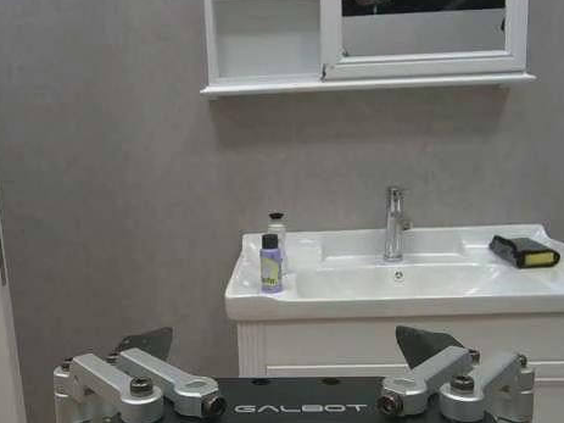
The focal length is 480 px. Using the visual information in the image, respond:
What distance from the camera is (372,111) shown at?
125.8 cm

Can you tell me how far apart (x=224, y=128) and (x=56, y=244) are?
1.885 ft

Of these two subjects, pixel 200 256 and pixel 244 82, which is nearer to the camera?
pixel 244 82

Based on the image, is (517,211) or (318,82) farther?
(517,211)

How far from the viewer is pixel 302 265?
1224 mm

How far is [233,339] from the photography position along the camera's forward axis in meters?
1.350

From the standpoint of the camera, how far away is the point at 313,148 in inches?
50.05

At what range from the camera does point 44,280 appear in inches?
51.98

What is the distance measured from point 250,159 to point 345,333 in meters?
0.583

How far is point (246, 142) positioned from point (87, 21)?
0.515 m

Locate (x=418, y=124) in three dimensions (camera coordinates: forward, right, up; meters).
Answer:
(1.265, 0.355, 0.225)

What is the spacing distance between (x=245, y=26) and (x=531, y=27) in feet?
2.372

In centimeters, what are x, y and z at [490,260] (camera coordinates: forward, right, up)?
(121.8, 52.5, -12.4)

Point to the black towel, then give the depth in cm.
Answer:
(524, 252), 113.0 cm

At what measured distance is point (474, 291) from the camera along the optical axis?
1.152 metres

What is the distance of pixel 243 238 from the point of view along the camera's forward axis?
1.283 metres

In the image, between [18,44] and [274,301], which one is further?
[18,44]

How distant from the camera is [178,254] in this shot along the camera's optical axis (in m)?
1.317
